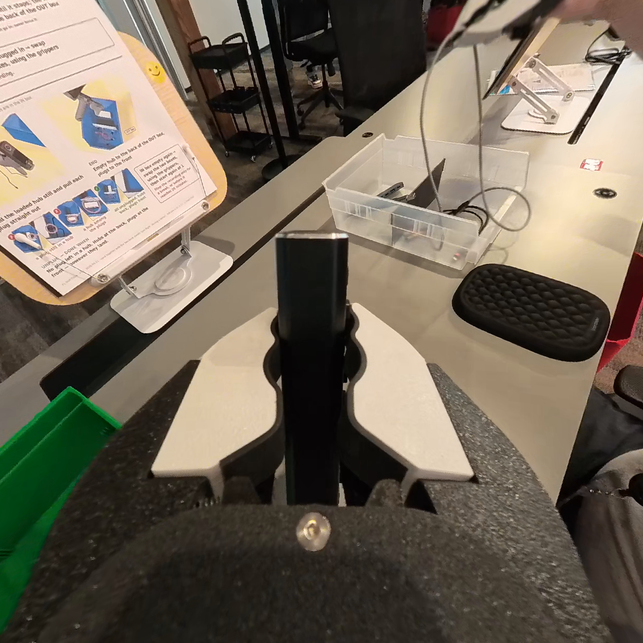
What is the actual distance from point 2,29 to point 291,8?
112.70 inches

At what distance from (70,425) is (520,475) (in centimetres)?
46.4

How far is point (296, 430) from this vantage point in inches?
4.53

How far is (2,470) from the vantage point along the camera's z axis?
0.307 m

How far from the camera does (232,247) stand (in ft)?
2.070

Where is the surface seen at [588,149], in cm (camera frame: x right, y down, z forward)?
(62.5, -40.3, 69.8)

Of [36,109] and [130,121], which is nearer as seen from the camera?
[36,109]

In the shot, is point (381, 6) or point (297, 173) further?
point (381, 6)

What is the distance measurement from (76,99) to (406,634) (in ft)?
1.823

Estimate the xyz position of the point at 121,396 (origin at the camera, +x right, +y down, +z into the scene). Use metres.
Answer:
(-0.314, 0.118, 0.441)

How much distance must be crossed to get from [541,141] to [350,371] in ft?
3.171

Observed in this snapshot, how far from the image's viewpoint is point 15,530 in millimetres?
328

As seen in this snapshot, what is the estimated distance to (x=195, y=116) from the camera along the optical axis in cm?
353.3

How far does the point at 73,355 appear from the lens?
1.665 ft

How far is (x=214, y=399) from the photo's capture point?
7.8cm

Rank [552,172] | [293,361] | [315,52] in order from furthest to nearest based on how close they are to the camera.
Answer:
[315,52], [552,172], [293,361]

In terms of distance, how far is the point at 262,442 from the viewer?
0.067 metres

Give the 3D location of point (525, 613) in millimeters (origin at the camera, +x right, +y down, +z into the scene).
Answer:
(29, 42, 40)

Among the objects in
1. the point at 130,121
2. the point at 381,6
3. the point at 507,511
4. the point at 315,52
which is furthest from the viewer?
the point at 315,52

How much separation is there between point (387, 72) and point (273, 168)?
1.105 meters

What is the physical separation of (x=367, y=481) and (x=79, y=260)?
47.9 cm

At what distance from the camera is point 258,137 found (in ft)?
8.429

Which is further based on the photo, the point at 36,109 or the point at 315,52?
the point at 315,52
